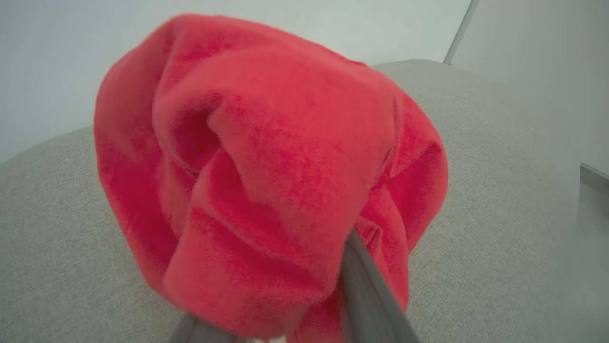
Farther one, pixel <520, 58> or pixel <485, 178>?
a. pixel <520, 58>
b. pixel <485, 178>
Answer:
a
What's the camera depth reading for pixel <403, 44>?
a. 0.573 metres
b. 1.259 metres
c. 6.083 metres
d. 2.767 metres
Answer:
a
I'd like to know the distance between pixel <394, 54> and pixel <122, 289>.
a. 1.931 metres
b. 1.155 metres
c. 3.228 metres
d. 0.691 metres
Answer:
d
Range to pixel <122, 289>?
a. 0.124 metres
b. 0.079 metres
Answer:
a
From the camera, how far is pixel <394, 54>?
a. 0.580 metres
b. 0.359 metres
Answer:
a
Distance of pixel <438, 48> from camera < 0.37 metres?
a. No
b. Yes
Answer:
a
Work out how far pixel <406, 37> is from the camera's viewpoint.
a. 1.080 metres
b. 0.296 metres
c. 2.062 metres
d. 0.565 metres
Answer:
d
